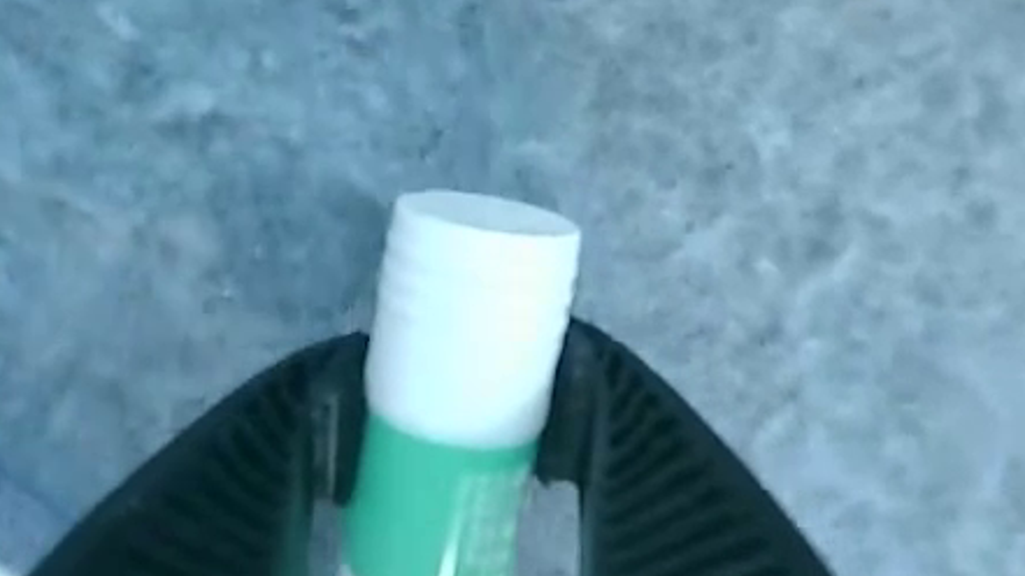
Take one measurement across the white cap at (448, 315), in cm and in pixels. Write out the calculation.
Real size ≈ 2.0 cm
Edge pixels: (378, 302), (559, 336)
Size in the image = √((559 − 378)² + (336 − 302)²) = 184 px
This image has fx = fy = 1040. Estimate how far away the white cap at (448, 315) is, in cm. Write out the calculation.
Depth = focal length × real size / size in the image = 1040 × 2.0 / 184 = 11.3 cm
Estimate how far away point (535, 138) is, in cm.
13.2
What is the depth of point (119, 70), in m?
0.130
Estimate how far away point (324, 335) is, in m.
0.138
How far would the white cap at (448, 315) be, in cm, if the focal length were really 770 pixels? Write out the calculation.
Depth = focal length × real size / size in the image = 770 × 2.0 / 184 = 8.4 cm
